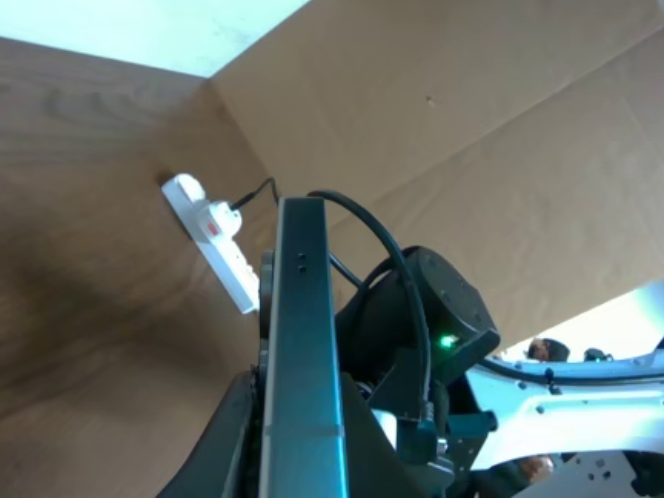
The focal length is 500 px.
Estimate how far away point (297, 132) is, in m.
1.05
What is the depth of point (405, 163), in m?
1.00
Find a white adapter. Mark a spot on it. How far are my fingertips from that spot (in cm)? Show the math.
Where the fingertips would meet: at (304, 399), depth: about 9.5 cm
White adapter: at (211, 222), depth: about 66.5 cm
Forward = object depth - fingertip depth = 66.5 - 9.5 = 57.0 cm
Right of the fingertips: about -12.9 cm
Down from the fingertips: about -3.4 cm
Distance = sqrt(forward^2 + right^2 + down^2) = sqrt(57.0^2 + (-12.9)^2 + (-3.4)^2) = 58.5 cm
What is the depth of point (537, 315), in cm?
97.3
